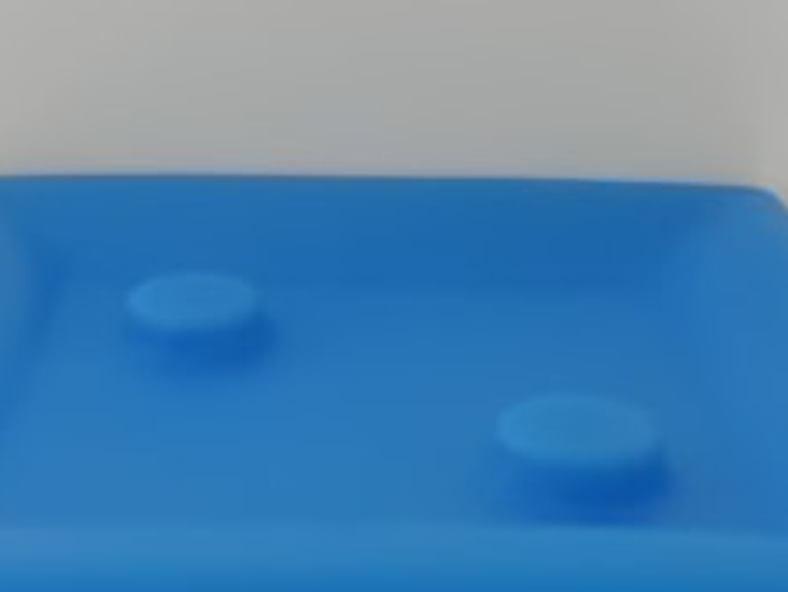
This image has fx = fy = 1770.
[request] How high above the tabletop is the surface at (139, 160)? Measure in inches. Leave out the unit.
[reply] 0.0
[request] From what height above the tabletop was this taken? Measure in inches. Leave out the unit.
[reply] 4.2
